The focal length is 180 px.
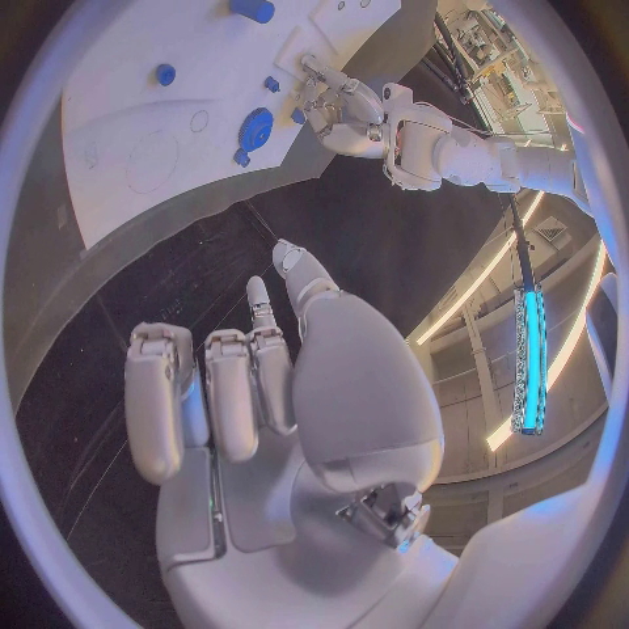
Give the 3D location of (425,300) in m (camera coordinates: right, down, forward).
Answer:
(0.879, -0.084, 1.154)

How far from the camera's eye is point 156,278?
0.560 metres

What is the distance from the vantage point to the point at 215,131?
0.527 ft

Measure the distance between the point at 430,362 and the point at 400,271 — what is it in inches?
78.25

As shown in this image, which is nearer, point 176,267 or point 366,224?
point 176,267

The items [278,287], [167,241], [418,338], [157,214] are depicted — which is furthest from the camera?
[418,338]

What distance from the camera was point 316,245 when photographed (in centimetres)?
104.3

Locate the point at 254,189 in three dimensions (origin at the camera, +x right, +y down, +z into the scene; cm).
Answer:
(-12.9, -24.5, 38.0)

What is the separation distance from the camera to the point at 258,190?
394 mm

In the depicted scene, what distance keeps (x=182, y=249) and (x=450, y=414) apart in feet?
10.711

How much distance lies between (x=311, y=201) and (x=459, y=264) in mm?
1124

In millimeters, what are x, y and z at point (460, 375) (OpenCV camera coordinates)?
(2294, 732, 2011)

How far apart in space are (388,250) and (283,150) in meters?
0.897

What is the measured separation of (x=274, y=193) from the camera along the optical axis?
0.902m

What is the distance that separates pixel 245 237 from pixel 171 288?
42.6 centimetres

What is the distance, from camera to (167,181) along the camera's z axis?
0.507 feet

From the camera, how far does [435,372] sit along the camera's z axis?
239.5cm

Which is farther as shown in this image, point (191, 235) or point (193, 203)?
point (191, 235)

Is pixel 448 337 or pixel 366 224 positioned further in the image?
pixel 448 337

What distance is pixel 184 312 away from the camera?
0.635 m

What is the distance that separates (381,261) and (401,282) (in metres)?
0.200

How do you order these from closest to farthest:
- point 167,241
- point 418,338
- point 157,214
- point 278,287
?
1. point 157,214
2. point 167,241
3. point 278,287
4. point 418,338

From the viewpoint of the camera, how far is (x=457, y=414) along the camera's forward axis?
6.075ft
